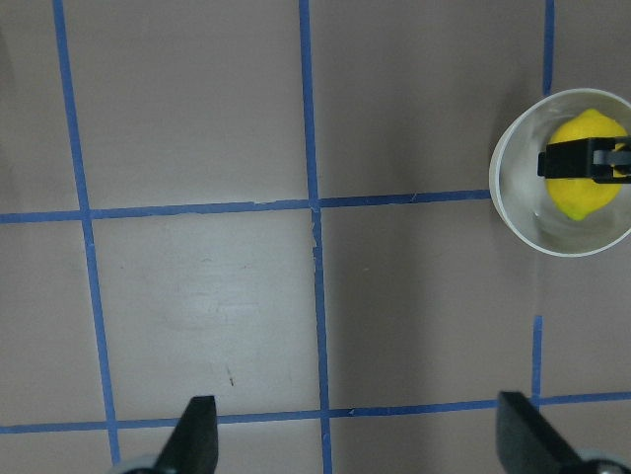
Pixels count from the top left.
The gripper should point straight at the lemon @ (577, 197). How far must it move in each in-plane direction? Go 8.8 inches right and 2.6 inches up.
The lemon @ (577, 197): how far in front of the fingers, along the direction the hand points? 10.6 inches or so.
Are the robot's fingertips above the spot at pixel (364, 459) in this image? Yes.
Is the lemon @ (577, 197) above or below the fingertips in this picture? In the picture, the lemon @ (577, 197) is above the fingertips.
